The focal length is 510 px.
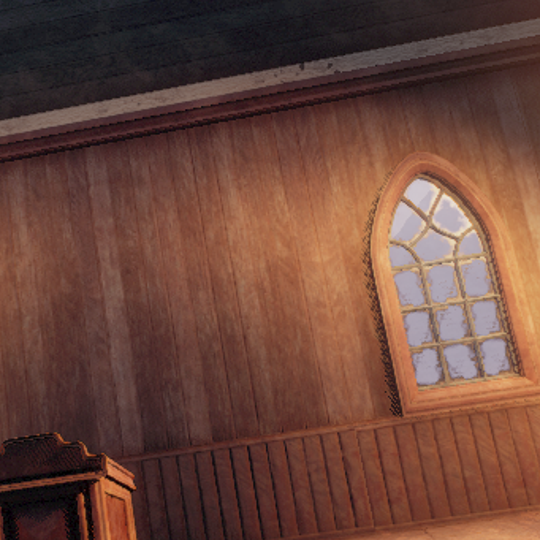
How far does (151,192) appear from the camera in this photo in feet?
15.3

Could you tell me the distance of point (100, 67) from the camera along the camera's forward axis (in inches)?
192

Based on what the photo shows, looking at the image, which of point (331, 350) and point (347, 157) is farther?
point (347, 157)

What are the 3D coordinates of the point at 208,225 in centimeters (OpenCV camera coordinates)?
(-59, -40, 464)

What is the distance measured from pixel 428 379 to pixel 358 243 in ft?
54.6

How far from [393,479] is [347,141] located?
297cm

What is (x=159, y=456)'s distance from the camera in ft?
13.9

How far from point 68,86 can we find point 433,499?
4983 mm

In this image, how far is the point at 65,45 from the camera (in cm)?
490

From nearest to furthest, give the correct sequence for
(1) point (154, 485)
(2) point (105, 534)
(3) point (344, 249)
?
1. (2) point (105, 534)
2. (1) point (154, 485)
3. (3) point (344, 249)

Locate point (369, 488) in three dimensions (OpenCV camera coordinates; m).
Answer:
(0.79, 1.81, 4.31)

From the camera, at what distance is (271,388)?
443cm

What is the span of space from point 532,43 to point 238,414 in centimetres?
423

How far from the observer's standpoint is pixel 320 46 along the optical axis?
5.04 m

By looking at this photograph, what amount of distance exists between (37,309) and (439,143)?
3.97 metres

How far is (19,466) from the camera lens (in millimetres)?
2217

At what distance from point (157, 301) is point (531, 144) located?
3622 millimetres

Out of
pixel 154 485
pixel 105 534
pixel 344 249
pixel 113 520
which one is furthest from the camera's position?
pixel 344 249

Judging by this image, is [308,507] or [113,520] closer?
[113,520]

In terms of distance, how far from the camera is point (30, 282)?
4.44m

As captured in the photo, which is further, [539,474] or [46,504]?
[539,474]

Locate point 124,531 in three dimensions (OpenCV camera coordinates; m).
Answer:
(-0.80, 1.43, 2.64)

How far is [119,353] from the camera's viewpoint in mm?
4384
